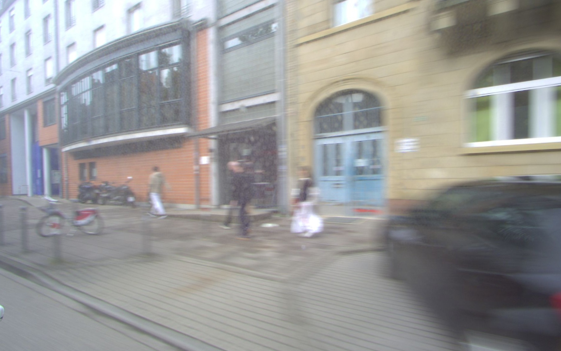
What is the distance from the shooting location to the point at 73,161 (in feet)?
65.0

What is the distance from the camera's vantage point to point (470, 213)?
8.54ft

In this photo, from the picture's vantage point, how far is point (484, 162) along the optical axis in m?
6.90

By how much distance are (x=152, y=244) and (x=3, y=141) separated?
1225 inches

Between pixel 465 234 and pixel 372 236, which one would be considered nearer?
pixel 465 234

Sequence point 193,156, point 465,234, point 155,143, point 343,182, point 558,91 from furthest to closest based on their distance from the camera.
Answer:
point 155,143, point 193,156, point 343,182, point 558,91, point 465,234

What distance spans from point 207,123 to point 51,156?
1762cm

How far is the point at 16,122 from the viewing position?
27.1m

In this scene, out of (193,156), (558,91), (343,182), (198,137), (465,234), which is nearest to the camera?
(465,234)

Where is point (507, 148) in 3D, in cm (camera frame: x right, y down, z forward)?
(482, -55, 664)

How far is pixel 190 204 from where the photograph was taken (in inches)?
521

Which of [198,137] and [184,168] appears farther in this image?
[184,168]

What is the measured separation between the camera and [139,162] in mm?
15497

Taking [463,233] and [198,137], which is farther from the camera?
[198,137]

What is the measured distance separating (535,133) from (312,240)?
5.19 meters

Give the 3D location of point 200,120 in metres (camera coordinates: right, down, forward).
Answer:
(-3.30, -2.17, 12.87)

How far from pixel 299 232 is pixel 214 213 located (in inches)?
145

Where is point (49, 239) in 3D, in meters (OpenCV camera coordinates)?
(-5.80, 1.55, 7.69)

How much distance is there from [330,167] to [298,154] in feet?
6.60

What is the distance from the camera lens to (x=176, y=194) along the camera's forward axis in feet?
45.2

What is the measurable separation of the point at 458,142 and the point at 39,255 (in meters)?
9.20

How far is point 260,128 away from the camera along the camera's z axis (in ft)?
32.9

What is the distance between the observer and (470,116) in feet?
23.9
